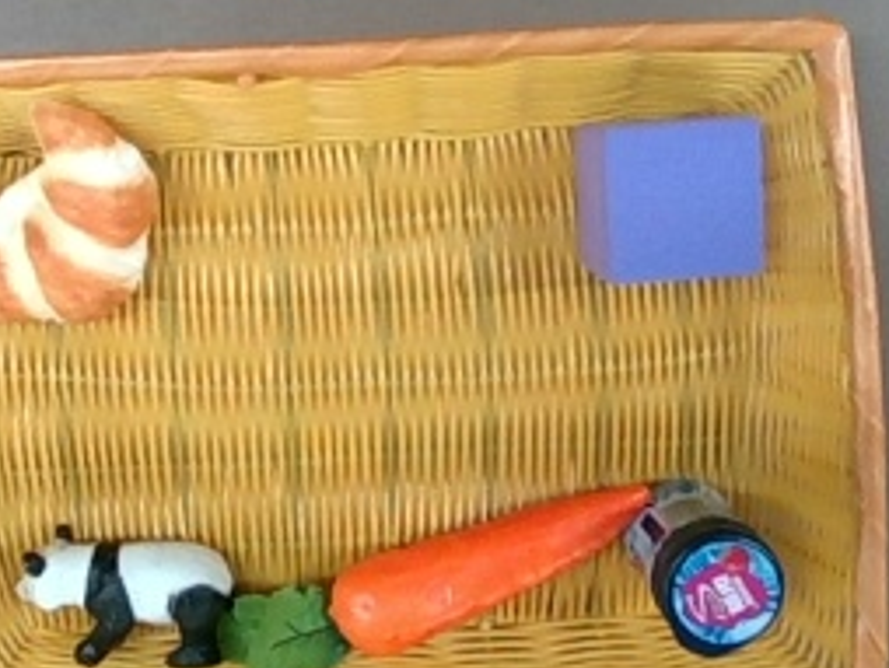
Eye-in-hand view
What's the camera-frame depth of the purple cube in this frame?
52.4 cm
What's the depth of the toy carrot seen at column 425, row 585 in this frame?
56.9 cm
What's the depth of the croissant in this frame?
53.8 cm
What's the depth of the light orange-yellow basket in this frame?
59.1 cm
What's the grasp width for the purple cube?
7.0 cm
